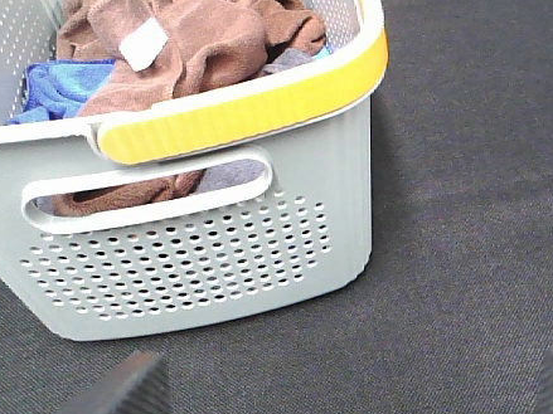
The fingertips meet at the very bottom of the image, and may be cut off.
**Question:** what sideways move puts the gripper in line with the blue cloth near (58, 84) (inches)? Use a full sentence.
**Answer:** In the left-right direction, the blue cloth near (58, 84) is displaced from the claw by 8.5 in left.

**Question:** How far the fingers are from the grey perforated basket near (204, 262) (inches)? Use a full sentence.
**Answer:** The distance separating the grey perforated basket near (204, 262) from the fingertips is 10.4 in.

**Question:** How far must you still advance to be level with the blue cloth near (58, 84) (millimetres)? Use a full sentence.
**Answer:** The approach depth from the fingertips to the blue cloth near (58, 84) is about 384 mm.

